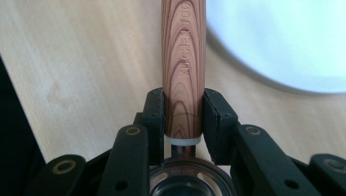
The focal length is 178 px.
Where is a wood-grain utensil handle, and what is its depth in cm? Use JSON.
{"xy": [182, 61], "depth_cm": 8.8}
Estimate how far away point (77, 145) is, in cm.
12.6
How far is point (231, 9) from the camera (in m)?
0.125
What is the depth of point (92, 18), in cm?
13.1
